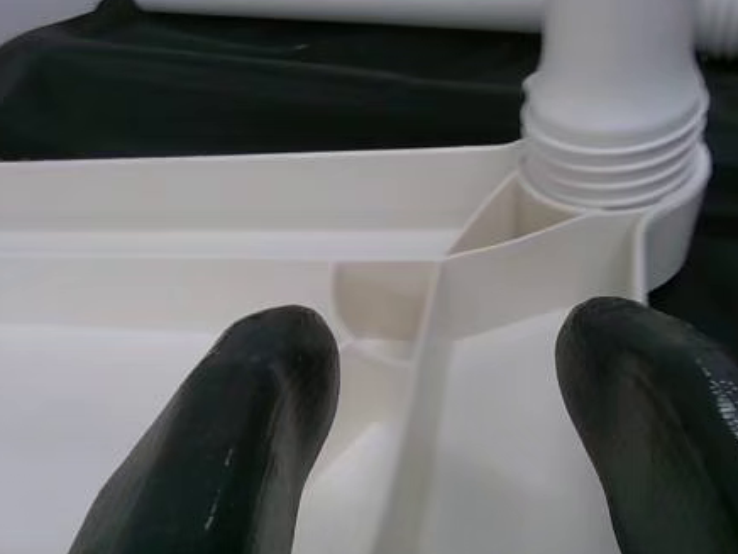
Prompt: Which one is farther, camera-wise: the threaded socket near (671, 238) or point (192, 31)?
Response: point (192, 31)

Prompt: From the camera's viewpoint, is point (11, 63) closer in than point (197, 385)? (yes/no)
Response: no

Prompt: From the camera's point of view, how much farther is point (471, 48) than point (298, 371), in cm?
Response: 25.3 centimetres

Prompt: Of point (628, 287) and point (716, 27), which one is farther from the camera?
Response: point (716, 27)

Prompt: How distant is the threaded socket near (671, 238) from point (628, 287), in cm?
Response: 2.5 centimetres

